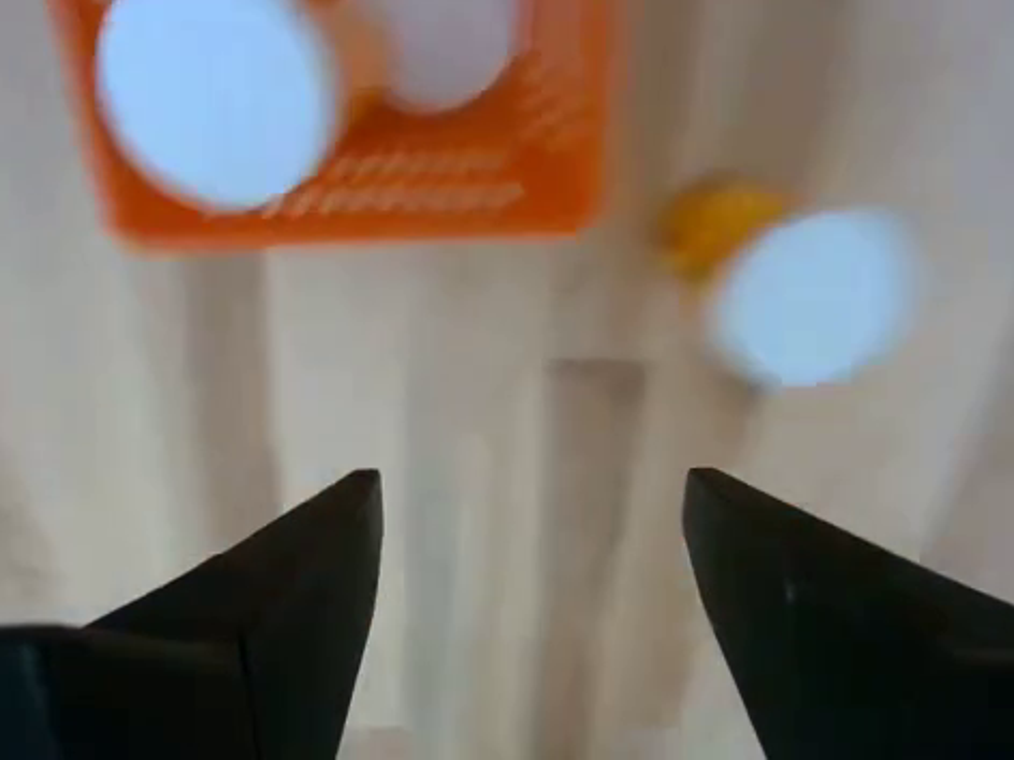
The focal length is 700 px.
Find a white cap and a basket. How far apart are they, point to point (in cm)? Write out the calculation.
White cap: at (218, 86), depth ≈ 12.9 cm
Basket: at (484, 170), depth ≈ 17.9 cm
Difference in the image plane ≈ 5.0 cm
Depth difference = 17.9 - 12.9 = 5.0 cm
Distance = √(difference in the image plane² + depth difference²) = √(5.0² + 5.0²) = 7.1 cm
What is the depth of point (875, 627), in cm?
6.2
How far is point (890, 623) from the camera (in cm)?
6.1
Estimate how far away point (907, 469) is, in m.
0.28
